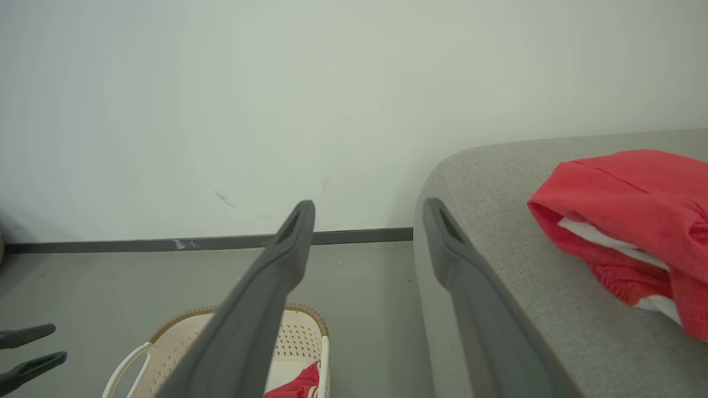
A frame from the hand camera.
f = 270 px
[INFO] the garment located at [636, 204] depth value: 139 millimeters
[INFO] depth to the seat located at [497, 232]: 262 millimeters
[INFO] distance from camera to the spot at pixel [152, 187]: 643 millimeters
